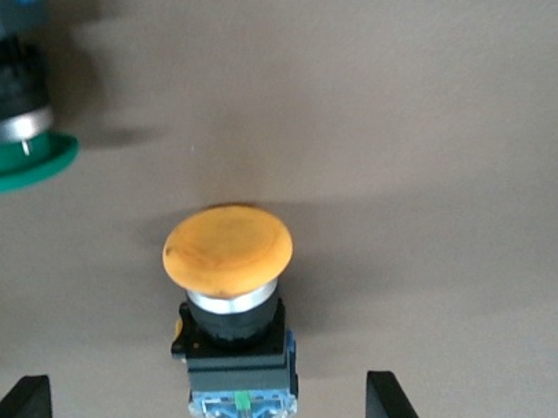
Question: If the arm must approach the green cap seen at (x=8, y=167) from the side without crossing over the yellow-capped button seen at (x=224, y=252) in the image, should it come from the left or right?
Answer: Left

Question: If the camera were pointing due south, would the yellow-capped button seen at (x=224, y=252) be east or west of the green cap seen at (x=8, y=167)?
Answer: West

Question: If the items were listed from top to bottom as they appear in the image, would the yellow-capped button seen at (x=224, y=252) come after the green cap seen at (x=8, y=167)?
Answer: Yes

